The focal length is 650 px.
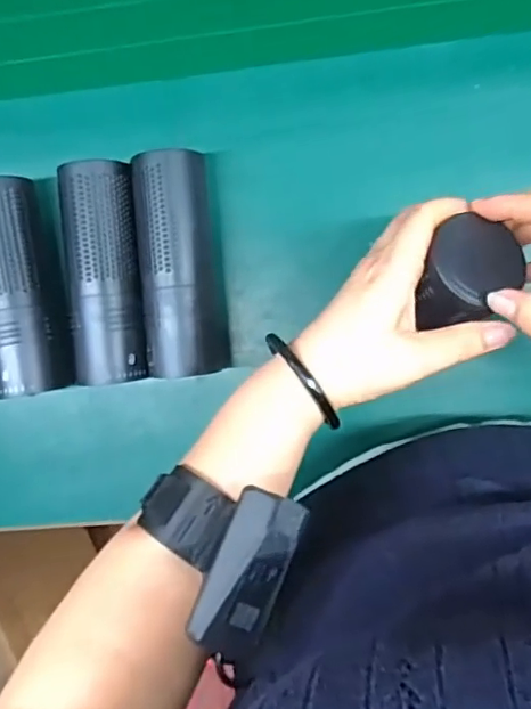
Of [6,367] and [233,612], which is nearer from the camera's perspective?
[233,612]

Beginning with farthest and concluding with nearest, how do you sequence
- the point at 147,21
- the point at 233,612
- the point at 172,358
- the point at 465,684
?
the point at 147,21, the point at 172,358, the point at 233,612, the point at 465,684

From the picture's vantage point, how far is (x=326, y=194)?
541mm

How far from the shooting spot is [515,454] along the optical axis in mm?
366

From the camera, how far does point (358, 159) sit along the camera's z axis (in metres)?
0.532

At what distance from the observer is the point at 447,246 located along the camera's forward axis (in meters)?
0.338

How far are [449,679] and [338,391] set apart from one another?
18.2 cm

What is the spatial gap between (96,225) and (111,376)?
0.367ft

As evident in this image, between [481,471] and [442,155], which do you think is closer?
[481,471]

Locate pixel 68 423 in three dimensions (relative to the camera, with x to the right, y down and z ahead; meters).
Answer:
(-0.161, 0.056, 0.541)

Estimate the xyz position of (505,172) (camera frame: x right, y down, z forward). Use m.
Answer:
(0.183, -0.139, 0.491)

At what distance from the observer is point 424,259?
1.110ft

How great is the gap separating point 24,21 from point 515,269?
2.761 feet

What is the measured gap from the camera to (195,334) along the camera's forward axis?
478mm

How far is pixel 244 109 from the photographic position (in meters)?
0.530

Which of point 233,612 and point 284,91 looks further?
point 284,91

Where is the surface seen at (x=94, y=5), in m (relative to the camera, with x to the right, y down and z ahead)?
(-0.243, -0.495, 0.902)

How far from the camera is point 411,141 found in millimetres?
517

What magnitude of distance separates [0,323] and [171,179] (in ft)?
0.542

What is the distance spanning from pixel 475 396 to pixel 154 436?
256mm

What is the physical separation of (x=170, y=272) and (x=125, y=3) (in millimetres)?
632

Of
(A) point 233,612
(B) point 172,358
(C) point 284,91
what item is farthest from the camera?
(C) point 284,91

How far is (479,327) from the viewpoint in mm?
338
